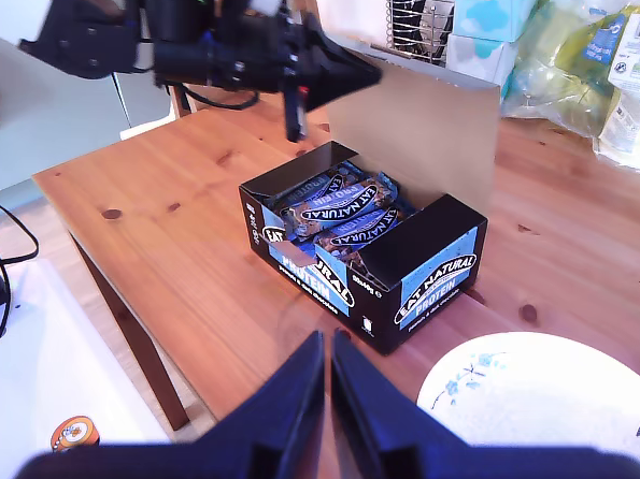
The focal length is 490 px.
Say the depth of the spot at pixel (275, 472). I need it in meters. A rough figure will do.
0.07 meters
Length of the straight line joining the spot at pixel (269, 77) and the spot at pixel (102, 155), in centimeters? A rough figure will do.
53 centimeters
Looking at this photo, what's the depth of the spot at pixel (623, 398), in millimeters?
393 millimeters
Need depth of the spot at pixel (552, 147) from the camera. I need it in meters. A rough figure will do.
0.73 meters
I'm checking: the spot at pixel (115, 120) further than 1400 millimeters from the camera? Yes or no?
yes
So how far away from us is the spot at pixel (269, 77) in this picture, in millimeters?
410 millimeters
